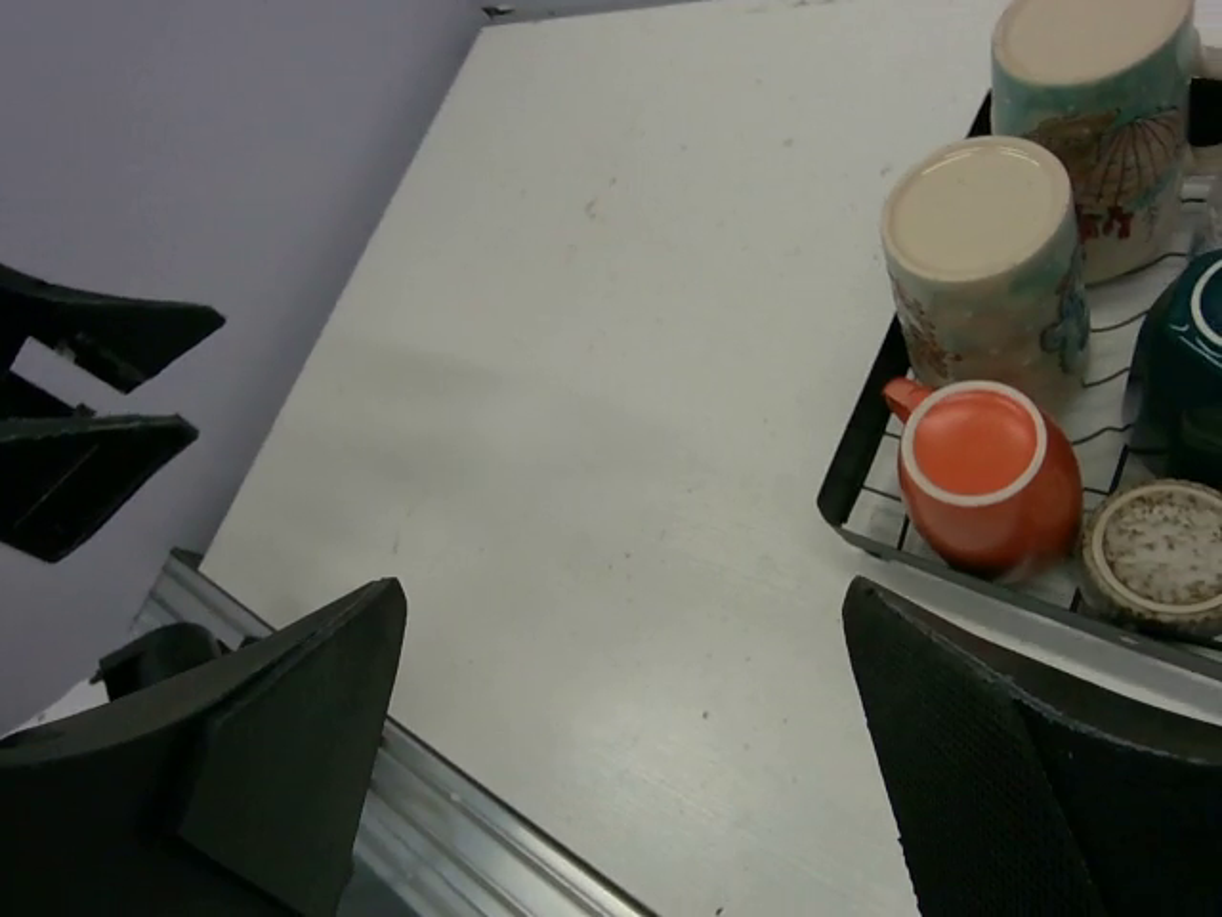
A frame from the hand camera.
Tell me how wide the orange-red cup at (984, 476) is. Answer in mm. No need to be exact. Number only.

74

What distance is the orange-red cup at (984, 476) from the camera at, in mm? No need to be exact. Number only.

307

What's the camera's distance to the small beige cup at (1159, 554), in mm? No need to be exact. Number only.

321

